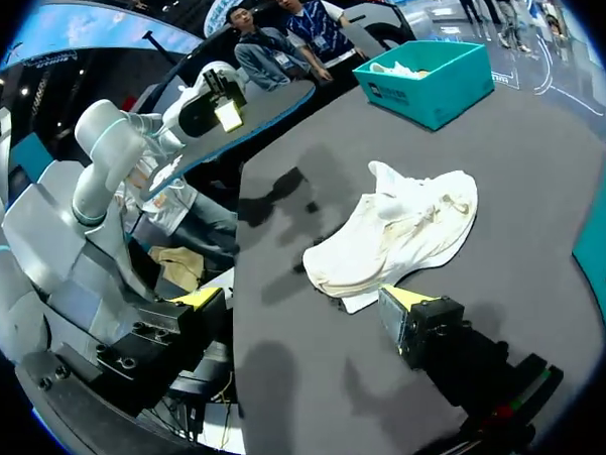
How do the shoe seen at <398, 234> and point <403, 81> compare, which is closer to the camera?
The shoe seen at <398, 234> is in front.

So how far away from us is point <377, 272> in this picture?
9.6 inches from the camera.

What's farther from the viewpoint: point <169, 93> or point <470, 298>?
The farther one is point <169, 93>.

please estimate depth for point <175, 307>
Roughly 2.8 inches from the viewpoint.

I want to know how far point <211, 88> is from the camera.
9.4 inches or so.

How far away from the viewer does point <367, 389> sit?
Roughly 8.6 inches from the viewpoint.

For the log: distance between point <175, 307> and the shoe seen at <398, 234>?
Best guess: 8.9 inches.

